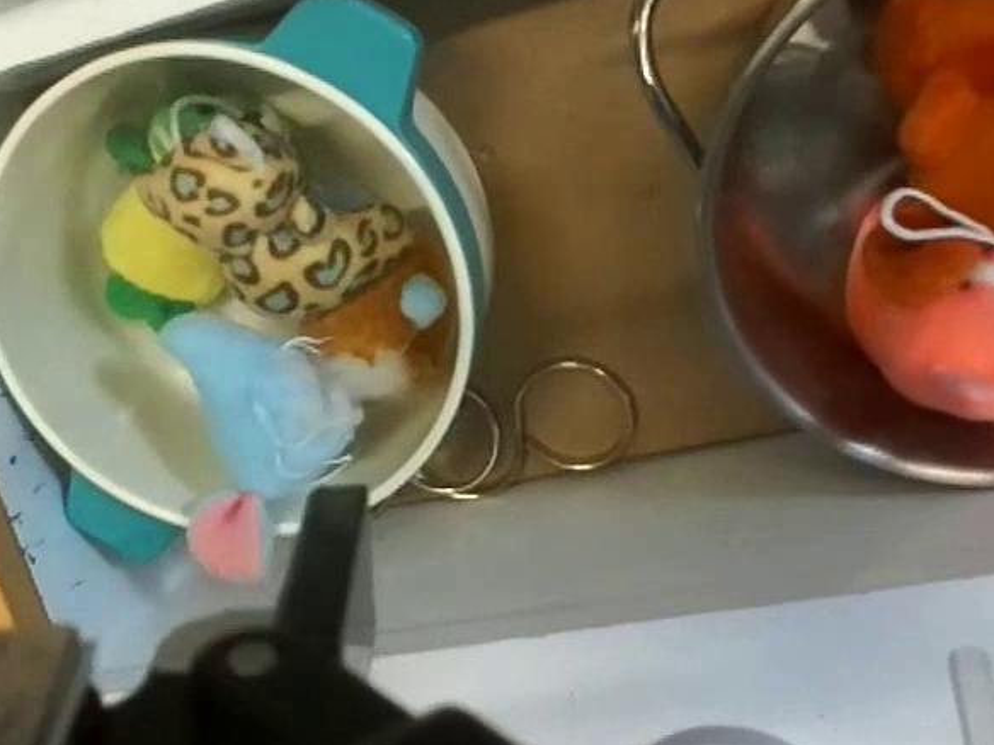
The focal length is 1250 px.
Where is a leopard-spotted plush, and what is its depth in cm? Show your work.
Pixel: (302, 254)
Edges: (194, 132), (358, 290)
Apparent span = √((358 - 194)² + (290 - 132)²) = 228 px
Physical span ≈ 5.4 cm
Depth = focal length × physical span / apparent span = 1250 × 5.4 / 228 = 29.6 cm
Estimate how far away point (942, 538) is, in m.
0.27
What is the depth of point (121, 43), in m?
0.28
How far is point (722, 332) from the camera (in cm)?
27.7
